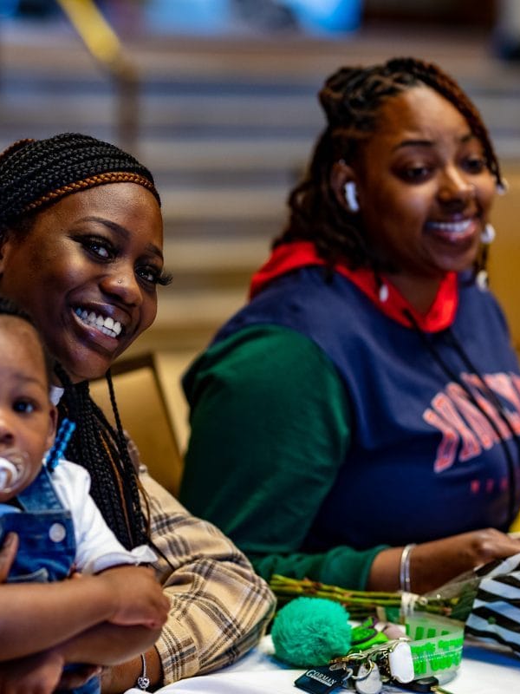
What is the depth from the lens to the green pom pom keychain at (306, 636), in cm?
155.0
